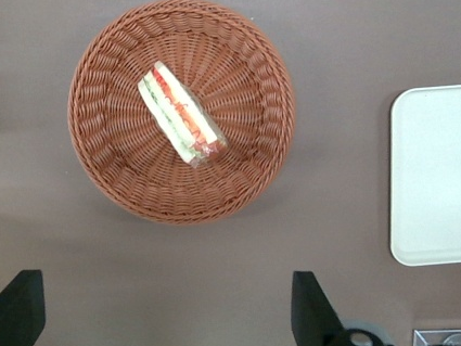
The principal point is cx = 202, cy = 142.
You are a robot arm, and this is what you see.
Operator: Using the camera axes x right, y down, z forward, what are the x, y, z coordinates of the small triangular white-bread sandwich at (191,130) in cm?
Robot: -1.3, -1.3, 48.0
